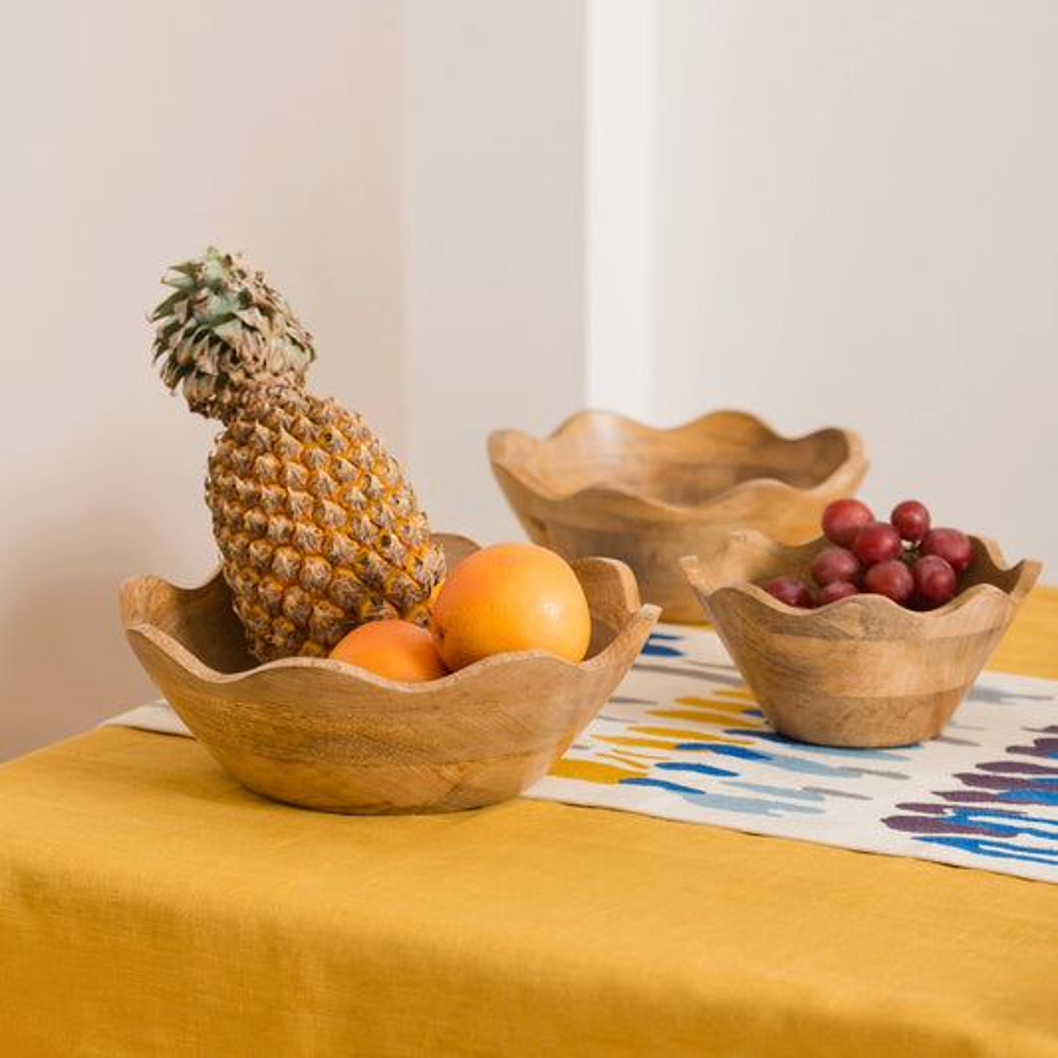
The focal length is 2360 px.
Please report the distance between the lens and the wooden bowl seen at (380, 715). Reply in plain English.
Answer: About 3.9 feet from the camera.
So how far away from us is the pineapple crown in this picture? Reply in plain English.
Answer: About 4.5 feet from the camera.
the depth at the pineapple? Reply in plain English.
Answer: The pineapple sits about 4.3 feet away.
Find the real distance, not the image one, between the scalloped bowl rim seen at (364, 673) and the pineapple seen at (290, 469). Reply in plain English.
Answer: approx 0.6 feet
